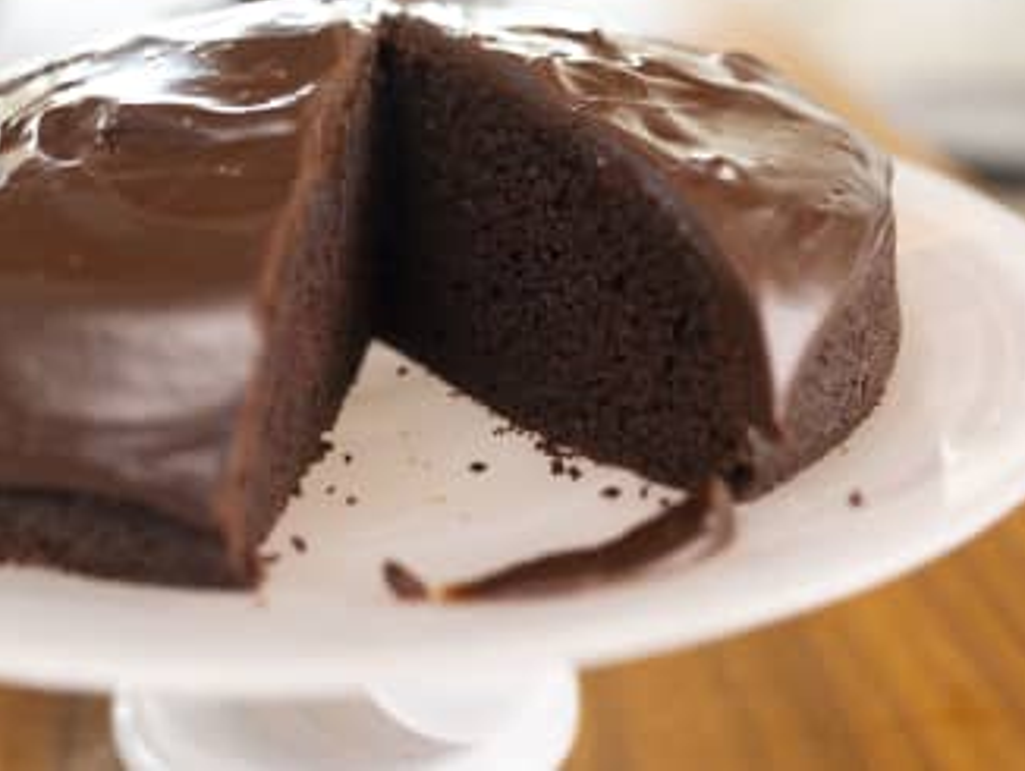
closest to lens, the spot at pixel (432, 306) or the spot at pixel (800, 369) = The spot at pixel (800, 369).
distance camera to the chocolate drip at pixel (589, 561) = 47cm.
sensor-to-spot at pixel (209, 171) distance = 52cm.
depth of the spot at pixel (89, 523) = 49cm.
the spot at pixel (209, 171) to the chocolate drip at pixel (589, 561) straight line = 11cm.
